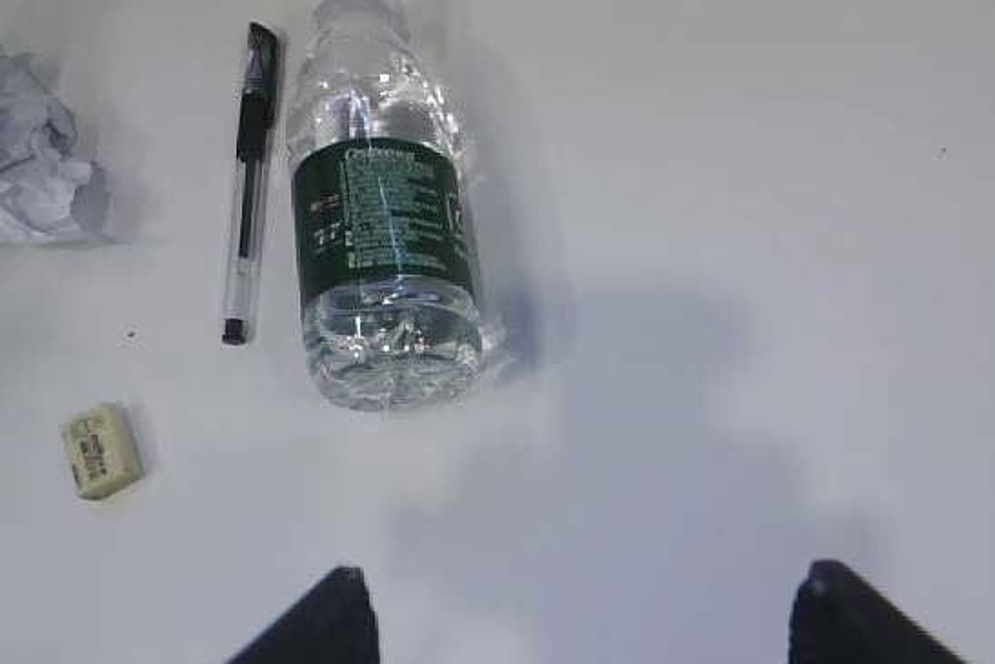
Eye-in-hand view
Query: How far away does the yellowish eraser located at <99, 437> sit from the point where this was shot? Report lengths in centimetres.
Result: ~34.8 centimetres
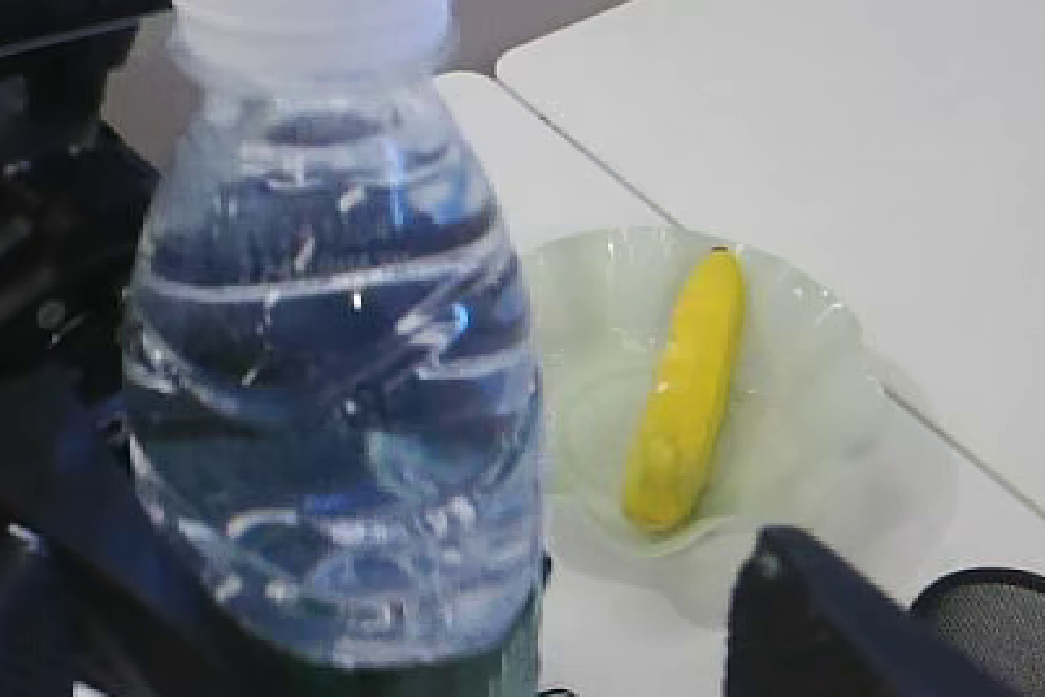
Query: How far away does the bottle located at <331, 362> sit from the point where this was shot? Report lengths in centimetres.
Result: ~18.8 centimetres
